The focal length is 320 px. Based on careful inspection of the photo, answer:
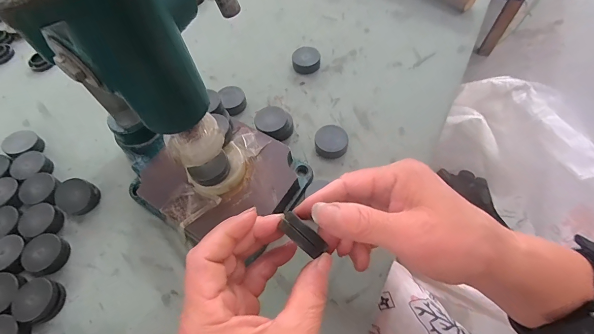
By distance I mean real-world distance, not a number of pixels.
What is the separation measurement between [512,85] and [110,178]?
1.757 feet

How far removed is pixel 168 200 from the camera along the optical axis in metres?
0.278

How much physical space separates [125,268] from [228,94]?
20.0cm

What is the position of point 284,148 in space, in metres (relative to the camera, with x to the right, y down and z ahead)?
(-0.011, -0.017, 0.299)

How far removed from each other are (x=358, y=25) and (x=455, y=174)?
17.78 inches

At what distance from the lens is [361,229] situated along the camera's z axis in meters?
0.177

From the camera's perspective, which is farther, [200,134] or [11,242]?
[11,242]

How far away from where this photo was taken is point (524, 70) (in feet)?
4.416

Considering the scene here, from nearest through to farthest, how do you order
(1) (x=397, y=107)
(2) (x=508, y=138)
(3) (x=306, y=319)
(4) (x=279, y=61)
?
1. (3) (x=306, y=319)
2. (1) (x=397, y=107)
3. (4) (x=279, y=61)
4. (2) (x=508, y=138)

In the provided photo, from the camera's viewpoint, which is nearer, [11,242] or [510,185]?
[11,242]

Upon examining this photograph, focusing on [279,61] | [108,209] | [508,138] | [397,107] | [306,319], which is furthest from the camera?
[508,138]

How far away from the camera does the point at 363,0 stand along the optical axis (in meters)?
0.451

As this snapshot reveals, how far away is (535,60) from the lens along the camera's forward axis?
136.7 cm

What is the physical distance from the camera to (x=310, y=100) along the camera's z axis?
14.40 inches

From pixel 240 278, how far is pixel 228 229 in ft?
0.147

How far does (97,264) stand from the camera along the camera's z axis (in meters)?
0.287

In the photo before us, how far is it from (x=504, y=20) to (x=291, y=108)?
1.298 m

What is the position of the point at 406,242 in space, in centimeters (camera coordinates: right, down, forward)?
(5.7, 4.0, 17.1)

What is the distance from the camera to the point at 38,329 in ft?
0.866

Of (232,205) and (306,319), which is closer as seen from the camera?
(306,319)

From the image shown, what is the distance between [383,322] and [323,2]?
1.321 ft

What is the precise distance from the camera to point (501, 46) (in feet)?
4.447

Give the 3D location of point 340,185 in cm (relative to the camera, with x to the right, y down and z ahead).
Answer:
(2.8, 1.2, 21.0)
